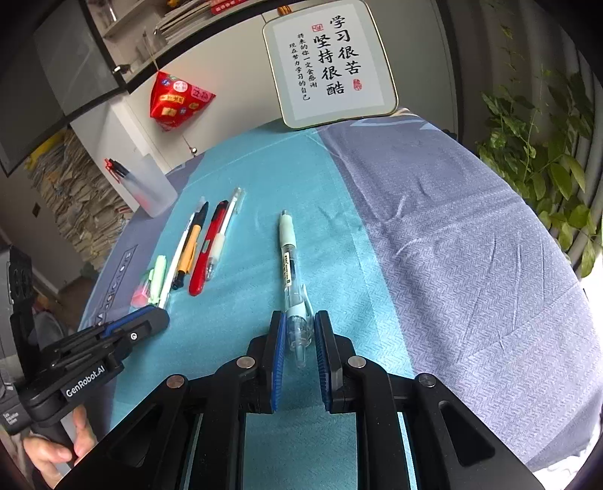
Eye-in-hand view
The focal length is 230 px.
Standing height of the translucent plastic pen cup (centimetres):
8.3
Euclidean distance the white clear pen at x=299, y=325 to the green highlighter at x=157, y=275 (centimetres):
16.7
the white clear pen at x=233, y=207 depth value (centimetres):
24.7
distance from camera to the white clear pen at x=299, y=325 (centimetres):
12.6
